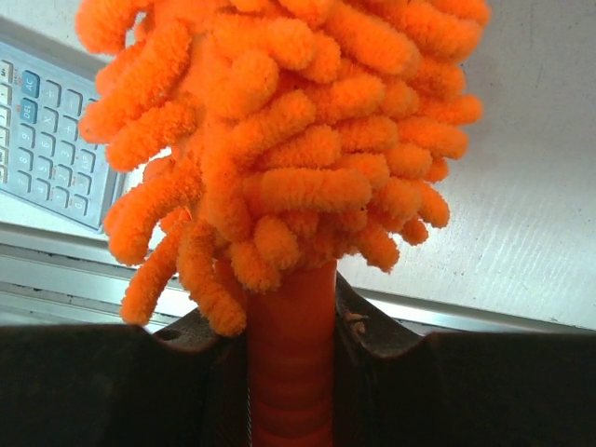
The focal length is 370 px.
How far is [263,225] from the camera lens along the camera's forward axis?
0.247 feet

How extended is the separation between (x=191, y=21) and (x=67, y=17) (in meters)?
0.15

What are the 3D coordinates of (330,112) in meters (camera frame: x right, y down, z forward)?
(0.007, -0.023, 0.073)

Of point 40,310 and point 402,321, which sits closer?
point 402,321

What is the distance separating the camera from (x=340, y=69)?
7.3 centimetres

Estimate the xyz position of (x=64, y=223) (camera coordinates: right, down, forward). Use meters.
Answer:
(-0.139, -0.003, 0.218)

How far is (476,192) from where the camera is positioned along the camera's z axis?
0.597ft

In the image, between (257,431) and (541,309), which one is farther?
(541,309)

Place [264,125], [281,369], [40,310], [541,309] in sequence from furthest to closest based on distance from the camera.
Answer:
1. [40,310]
2. [541,309]
3. [281,369]
4. [264,125]

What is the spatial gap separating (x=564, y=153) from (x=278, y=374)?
0.549 ft

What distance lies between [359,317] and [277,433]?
3.9 centimetres

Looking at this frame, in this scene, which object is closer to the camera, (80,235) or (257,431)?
(257,431)

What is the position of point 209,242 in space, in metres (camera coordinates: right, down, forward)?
(-0.019, 0.003, 0.080)

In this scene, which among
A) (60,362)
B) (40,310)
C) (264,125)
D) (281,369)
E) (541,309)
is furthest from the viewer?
(40,310)

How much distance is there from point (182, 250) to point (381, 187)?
0.04 meters

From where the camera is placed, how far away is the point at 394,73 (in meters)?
0.07

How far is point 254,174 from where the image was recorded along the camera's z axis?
0.246ft

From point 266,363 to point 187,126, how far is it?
0.06m

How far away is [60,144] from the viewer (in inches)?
7.14

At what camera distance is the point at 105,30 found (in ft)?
0.24

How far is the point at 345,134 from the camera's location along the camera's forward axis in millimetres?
76

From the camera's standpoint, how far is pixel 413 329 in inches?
8.57
